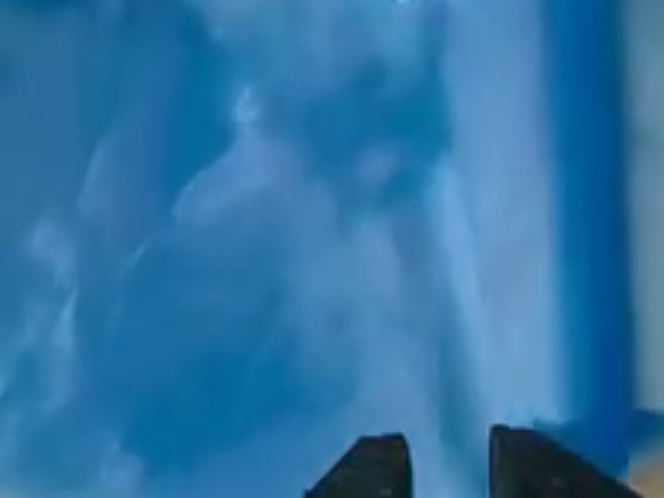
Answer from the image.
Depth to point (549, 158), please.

I'd say 14.3 centimeters.

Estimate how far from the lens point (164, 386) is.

Point (164, 386) sits about 16.9 centimeters away.

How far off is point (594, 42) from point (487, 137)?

Roughly 2.1 centimeters in a straight line.

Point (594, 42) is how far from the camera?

Close to 14.6 centimeters.

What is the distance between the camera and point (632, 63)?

It's roughly 14.6 centimeters from the lens.

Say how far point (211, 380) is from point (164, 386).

1.0 centimeters or so.

